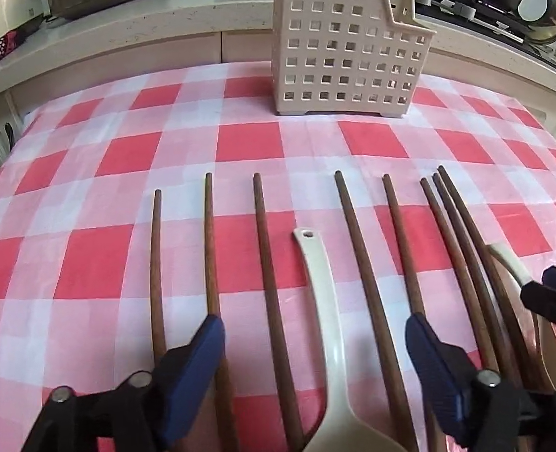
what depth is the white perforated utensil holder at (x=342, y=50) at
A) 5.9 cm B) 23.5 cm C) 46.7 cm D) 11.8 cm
B)
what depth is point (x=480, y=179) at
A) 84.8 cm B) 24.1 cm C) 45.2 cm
B)
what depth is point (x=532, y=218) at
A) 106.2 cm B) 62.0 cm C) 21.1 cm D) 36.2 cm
C)
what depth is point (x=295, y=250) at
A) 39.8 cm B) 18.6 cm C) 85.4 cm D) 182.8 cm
B)
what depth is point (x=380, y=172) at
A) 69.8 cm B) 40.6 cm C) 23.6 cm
C)
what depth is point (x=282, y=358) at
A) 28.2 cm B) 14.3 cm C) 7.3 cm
B)
